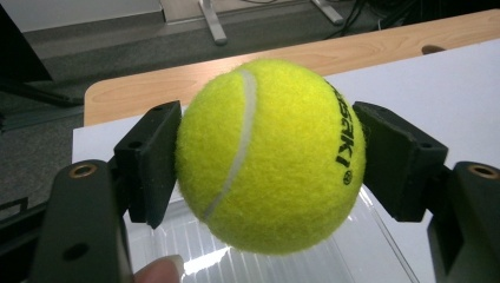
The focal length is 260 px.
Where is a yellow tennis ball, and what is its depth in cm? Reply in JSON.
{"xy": [269, 153], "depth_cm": 5.8}
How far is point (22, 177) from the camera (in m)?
0.965
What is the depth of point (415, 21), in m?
1.348
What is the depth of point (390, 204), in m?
0.082
